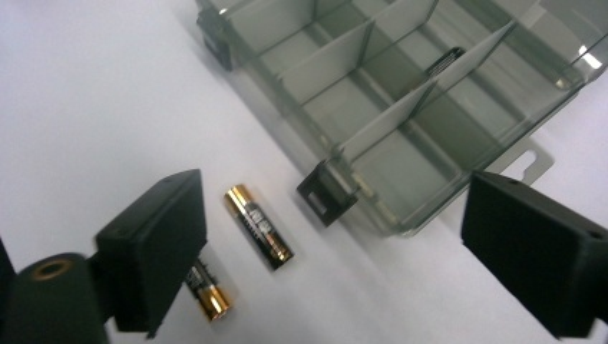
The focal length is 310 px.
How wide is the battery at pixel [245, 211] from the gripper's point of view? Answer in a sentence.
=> I'd say 13 mm.
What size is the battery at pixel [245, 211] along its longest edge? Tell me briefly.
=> Probably 50 mm.
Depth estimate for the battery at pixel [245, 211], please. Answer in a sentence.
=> Its depth is about 175 mm.
